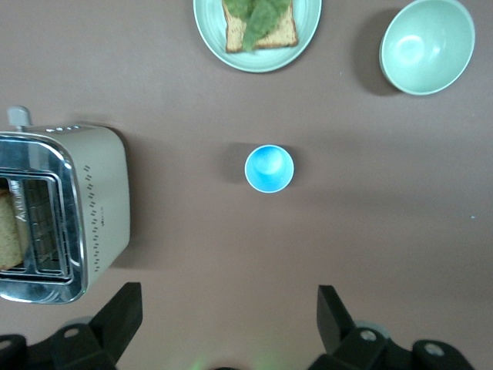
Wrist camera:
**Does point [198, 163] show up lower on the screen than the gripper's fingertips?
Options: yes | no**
no

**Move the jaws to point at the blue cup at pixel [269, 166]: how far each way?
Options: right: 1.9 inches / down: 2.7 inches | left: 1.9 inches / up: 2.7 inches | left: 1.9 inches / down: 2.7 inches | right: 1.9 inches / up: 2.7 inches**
right: 1.9 inches / up: 2.7 inches

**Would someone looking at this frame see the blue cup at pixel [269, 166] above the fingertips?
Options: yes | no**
yes

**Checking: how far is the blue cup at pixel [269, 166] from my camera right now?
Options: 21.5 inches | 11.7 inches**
21.5 inches

